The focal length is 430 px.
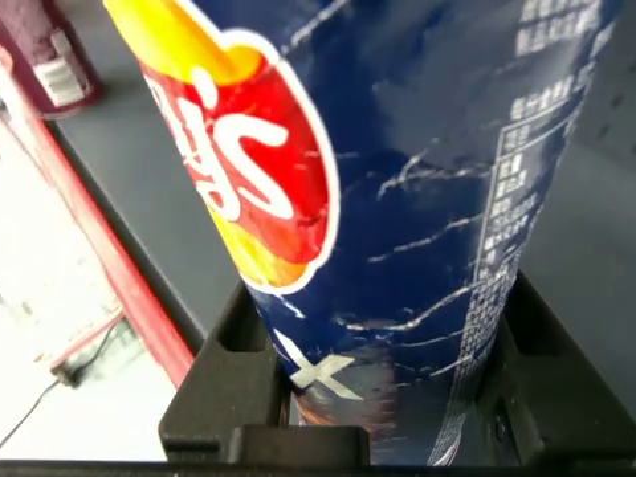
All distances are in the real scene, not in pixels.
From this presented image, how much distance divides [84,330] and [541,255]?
4.272 ft

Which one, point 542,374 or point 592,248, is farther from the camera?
point 592,248

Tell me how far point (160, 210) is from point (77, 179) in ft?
0.281

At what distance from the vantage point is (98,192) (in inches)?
13.05

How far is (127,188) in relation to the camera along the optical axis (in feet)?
1.068

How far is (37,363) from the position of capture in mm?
1187

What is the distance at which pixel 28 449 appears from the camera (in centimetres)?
110.2

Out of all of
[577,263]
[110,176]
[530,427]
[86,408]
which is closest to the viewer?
[530,427]

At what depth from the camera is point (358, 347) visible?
0.232 ft

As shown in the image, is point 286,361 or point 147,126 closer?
point 286,361

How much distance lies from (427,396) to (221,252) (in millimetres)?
208

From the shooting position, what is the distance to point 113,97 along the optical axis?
1.367 feet

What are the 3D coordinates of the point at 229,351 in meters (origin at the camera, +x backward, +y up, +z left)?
(-0.090, -0.023, 0.017)

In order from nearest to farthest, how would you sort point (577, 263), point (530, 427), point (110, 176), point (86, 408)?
point (530, 427) → point (577, 263) → point (110, 176) → point (86, 408)

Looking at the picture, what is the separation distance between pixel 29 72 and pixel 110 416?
97.8 cm

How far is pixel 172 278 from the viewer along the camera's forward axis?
0.264 m

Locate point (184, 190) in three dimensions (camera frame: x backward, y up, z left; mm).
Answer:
(-319, 34, 93)

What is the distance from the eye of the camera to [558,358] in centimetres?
8.1

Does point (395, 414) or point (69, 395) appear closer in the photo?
point (395, 414)

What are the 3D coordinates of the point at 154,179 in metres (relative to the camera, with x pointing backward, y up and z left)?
(-0.330, 0.043, 0.119)

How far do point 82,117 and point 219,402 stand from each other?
1.288ft

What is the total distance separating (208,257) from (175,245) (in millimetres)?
26

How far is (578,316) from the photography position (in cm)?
22.1
